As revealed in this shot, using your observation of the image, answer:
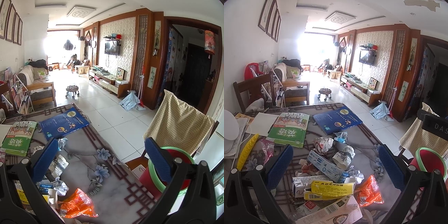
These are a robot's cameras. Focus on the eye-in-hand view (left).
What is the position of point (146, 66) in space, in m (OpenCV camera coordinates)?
(0.788, -0.981, 2.102)

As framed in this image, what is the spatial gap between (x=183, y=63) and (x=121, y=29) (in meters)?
2.231

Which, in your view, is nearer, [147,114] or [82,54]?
[147,114]

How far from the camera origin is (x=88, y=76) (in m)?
3.957

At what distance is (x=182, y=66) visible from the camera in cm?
267.2

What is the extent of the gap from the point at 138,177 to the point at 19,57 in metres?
3.371

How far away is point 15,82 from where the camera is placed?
1.121m

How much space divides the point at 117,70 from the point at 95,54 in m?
1.410

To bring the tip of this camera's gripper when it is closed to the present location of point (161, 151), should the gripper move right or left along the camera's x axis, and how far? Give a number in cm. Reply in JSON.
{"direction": "right", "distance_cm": 5.7}

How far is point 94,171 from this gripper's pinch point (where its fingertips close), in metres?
0.307

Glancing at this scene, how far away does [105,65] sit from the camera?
3523 millimetres

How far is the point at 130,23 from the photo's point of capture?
2.040 m

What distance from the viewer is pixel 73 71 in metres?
4.441

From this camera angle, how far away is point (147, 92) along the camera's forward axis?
2368 mm

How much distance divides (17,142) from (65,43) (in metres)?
5.293

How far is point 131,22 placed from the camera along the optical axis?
1997 millimetres

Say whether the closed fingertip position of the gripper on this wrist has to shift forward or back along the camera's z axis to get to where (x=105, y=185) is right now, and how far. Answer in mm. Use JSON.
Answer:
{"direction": "forward", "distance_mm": 184}

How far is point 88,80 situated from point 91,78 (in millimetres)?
135

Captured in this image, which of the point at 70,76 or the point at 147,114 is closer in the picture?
the point at 147,114

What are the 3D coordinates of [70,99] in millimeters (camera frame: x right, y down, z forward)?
(-1002, -290, 2394)

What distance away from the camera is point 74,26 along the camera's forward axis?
3389 millimetres

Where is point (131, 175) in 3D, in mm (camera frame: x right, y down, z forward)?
(82, 249, 355)

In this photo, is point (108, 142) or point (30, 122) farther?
point (108, 142)

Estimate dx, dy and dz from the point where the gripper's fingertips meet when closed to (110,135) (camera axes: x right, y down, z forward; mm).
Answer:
(-5, 325, 1445)

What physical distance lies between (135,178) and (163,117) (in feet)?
1.490

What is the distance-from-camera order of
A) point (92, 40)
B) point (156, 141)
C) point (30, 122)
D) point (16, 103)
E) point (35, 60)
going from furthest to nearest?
point (92, 40), point (35, 60), point (16, 103), point (156, 141), point (30, 122)

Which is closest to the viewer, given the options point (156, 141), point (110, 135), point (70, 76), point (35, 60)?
point (156, 141)
